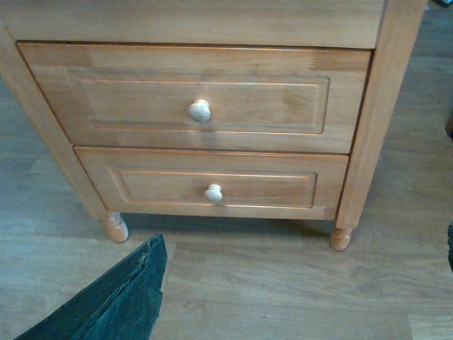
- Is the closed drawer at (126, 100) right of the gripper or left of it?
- Left.
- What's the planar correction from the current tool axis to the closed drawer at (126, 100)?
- 18.0 centimetres left, 6.6 centimetres down.
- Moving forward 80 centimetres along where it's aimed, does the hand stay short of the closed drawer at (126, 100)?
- No.
